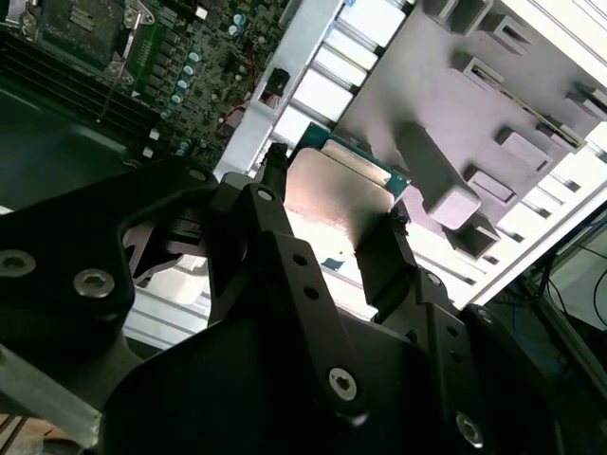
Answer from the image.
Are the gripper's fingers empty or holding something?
Holding something.
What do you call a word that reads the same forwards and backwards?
A palindrome.
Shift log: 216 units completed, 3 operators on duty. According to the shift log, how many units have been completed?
The shift log says 216 units have been completed.
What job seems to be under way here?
A gripper seems to be handling a processor chip for assembling or servicing a computer.
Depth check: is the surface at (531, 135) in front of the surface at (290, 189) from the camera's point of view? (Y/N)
N
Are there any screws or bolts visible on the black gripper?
Yes, several.
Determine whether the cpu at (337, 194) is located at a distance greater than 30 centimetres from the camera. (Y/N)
N
